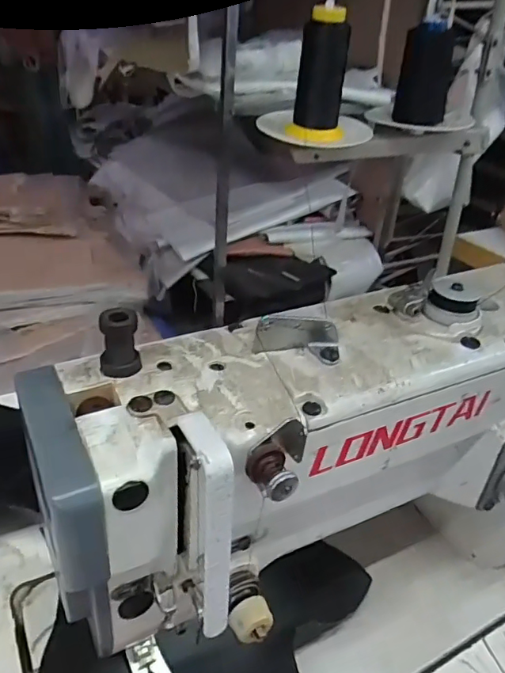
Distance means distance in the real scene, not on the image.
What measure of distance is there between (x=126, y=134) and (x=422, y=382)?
2084 millimetres

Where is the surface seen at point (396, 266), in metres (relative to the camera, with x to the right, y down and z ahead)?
(0.499, -0.243, 1.828)

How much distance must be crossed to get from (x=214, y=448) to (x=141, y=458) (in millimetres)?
32

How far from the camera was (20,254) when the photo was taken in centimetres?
156.4

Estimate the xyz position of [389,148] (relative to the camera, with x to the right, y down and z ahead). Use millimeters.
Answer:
(160, -219, 613)

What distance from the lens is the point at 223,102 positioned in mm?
1189

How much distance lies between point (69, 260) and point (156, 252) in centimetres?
29.3

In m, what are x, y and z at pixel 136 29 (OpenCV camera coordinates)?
(-0.388, -1.026, 1.763)

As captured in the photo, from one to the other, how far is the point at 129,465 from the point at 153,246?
4.721 ft

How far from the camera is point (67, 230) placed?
162.1 cm

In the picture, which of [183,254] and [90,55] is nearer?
[183,254]

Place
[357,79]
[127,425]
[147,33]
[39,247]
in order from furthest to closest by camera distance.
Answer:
[147,33] → [39,247] → [357,79] → [127,425]

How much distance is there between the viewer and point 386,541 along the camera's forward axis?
46.9 centimetres

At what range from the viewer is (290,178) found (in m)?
1.602

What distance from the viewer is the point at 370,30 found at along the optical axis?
1424mm

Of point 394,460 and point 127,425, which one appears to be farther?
point 394,460

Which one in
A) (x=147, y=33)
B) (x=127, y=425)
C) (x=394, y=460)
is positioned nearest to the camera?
(x=127, y=425)

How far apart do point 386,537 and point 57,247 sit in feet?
4.682

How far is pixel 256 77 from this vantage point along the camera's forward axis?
1.377 meters

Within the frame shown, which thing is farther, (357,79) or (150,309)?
(150,309)

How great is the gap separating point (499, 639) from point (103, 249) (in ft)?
5.092

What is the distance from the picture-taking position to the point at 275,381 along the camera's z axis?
0.766 feet

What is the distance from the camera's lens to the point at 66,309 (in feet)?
4.835
